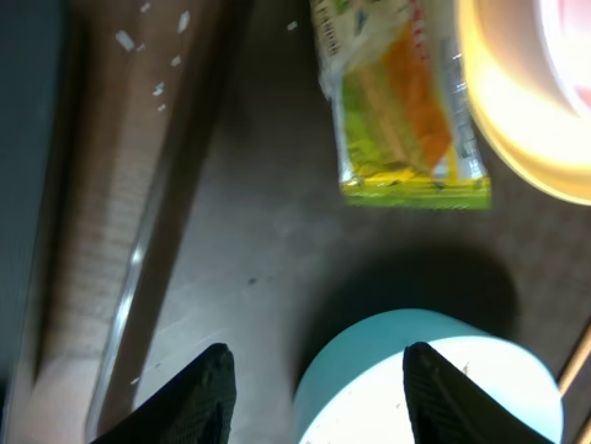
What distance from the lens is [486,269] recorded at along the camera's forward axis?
7.47 inches

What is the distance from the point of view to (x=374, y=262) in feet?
0.584

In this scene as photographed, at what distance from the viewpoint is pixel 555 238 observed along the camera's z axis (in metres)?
0.193

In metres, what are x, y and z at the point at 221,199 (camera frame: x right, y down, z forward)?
(-0.029, -0.009, 0.159)

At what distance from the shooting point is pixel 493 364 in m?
0.150

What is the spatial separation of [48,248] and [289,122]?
10.2 cm

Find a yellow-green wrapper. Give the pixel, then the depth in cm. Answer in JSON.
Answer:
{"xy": [404, 105], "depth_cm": 14.3}

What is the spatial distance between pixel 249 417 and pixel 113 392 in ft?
0.199

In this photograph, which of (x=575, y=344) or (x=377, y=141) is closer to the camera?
(x=377, y=141)

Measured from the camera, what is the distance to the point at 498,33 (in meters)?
0.139

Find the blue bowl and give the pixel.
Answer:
(504, 376)

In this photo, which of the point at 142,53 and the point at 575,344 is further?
the point at 575,344

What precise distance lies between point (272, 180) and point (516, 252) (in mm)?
125

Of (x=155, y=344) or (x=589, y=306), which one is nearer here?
(x=155, y=344)

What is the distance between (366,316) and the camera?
0.185 meters

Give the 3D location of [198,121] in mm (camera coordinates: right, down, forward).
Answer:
(-35, -37, 149)

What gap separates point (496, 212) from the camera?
0.182 metres

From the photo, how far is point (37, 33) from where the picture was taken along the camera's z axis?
0.133 m

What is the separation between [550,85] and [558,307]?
0.437 feet
